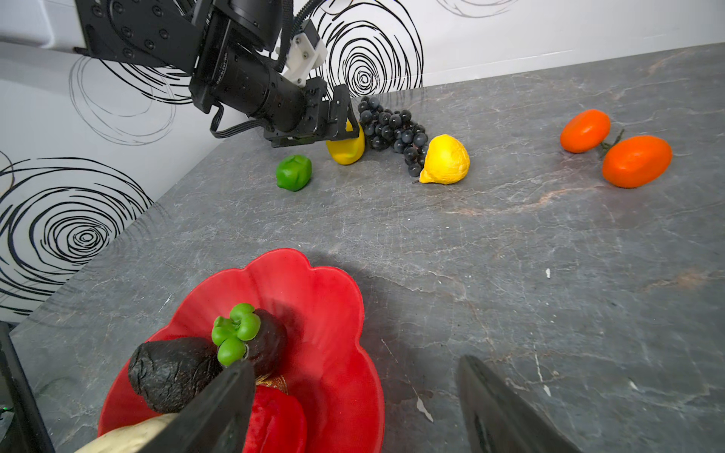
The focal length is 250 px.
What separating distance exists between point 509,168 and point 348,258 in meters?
0.223

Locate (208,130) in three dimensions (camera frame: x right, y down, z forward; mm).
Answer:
(-437, -264, 761)

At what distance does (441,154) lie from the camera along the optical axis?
29.6 cm

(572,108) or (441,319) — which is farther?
(572,108)

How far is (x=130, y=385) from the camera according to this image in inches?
9.22

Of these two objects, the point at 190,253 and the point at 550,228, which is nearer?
the point at 550,228

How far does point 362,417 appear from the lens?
0.560 ft

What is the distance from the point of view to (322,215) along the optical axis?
0.372 metres

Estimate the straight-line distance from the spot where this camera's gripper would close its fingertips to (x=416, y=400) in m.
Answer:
0.134

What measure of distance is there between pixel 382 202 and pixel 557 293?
8.12 inches

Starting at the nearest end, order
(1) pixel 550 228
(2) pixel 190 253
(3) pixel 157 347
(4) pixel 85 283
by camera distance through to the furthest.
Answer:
(3) pixel 157 347 < (1) pixel 550 228 < (2) pixel 190 253 < (4) pixel 85 283

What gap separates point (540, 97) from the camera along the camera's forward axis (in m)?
0.380

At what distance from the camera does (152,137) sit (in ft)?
2.131

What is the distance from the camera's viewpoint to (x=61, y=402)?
0.307 metres

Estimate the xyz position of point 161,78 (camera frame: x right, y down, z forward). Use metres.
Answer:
(-0.499, -0.355, 0.653)

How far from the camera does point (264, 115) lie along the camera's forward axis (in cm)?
29.6

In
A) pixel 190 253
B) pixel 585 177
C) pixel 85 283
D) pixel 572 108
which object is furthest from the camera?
pixel 85 283

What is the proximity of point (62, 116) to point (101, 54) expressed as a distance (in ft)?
1.738

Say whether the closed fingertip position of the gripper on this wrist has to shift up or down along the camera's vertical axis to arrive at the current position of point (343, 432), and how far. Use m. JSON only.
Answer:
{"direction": "down", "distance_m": 0.090}

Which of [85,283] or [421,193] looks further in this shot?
[85,283]

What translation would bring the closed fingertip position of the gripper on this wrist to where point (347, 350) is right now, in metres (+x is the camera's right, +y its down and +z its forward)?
(-0.004, 0.044, 0.108)

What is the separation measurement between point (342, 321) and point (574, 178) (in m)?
0.282

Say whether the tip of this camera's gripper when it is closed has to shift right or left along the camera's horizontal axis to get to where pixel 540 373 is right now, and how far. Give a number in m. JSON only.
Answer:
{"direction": "right", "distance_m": 0.133}

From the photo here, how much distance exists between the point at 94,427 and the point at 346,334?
0.994 ft

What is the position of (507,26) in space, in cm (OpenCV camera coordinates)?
(27.0, -32.6, 44.5)

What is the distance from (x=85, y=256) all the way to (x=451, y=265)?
2.529 feet

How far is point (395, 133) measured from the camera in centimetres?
38.8
